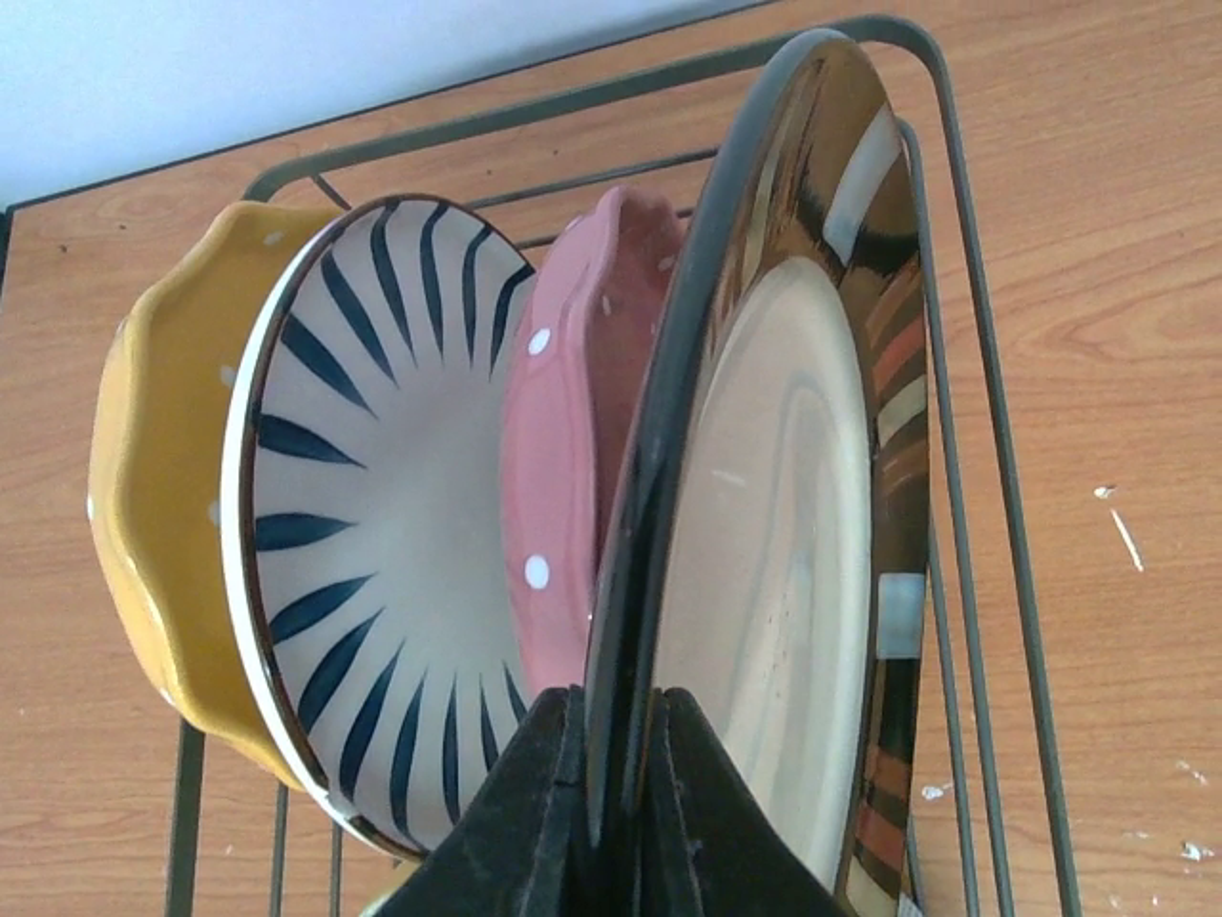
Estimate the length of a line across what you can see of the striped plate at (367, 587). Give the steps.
Physical span ~ 15.7 cm
Edges: (374, 843), (377, 201)
Span in pixels = sqrt((377 - 374)**2 + (843 - 201)**2) = 642 px
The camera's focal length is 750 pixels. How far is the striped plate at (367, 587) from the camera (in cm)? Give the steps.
Distance from the camera = focal length * physical span / span in pixels = 750 * 15.7 / 642 = 18.3 cm
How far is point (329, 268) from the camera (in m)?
0.180
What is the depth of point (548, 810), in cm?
6.3
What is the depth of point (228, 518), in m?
0.155
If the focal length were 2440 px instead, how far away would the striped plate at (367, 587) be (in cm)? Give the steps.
Distance from the camera = focal length * physical span / span in pixels = 2440 * 15.7 / 642 = 59.7 cm
